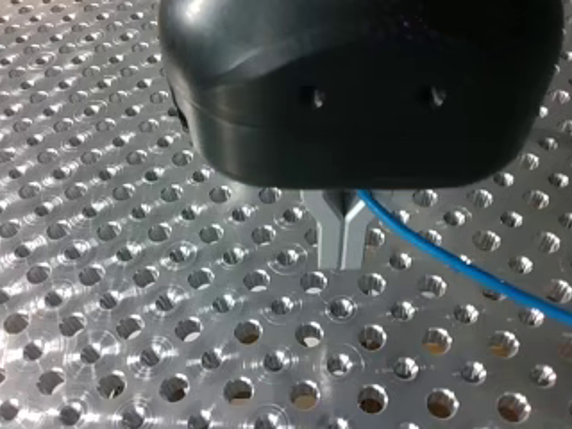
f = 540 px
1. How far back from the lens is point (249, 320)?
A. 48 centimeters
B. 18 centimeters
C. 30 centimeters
B
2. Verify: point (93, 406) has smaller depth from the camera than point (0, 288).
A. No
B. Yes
B
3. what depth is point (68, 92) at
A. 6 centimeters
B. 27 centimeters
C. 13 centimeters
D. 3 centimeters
B
